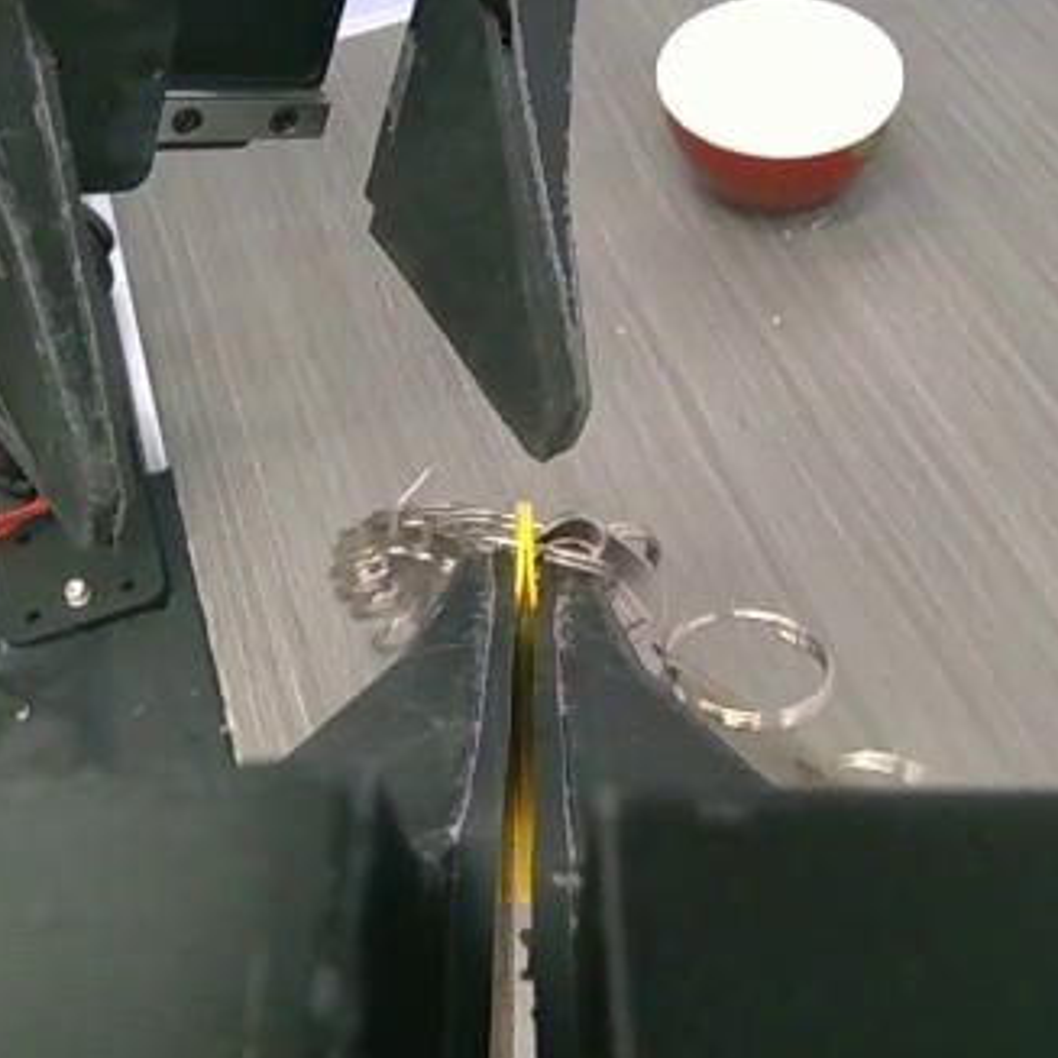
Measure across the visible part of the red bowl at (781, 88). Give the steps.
Actual span ≈ 11.0 cm
Edge pixels: (661, 103), (897, 103)
Apparent span = 897 - 661 = 236 px
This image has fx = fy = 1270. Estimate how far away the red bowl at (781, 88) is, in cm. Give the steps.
Distance from the camera = focal length × actual span / apparent span = 1270 × 11.0 / 236 = 59.2 cm
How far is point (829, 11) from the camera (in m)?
0.627
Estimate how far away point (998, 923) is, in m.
0.032
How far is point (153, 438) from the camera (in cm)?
57.7
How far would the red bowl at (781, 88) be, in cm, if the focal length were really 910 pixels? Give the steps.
Distance from the camera = focal length × actual span / apparent span = 910 × 11.0 / 236 = 42.4 cm
